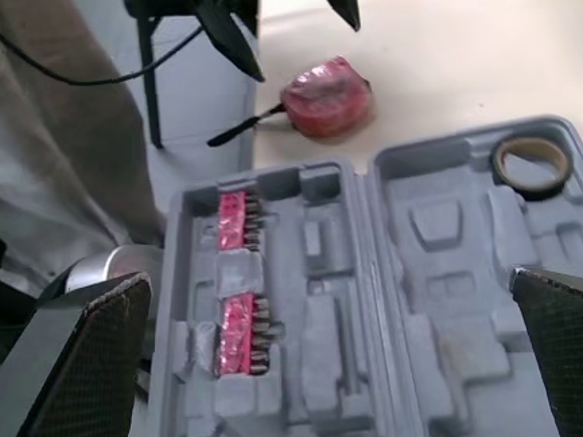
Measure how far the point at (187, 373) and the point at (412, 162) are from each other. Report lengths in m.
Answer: Roughly 0.182 m.
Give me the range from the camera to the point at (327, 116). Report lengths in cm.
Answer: About 36.8 cm.
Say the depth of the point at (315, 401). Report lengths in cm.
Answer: 24.9 cm or so.
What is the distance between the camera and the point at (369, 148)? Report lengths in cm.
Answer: That's 36.1 cm.
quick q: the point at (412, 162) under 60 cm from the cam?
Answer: Yes.
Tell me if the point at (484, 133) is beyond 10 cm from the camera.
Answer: Yes.
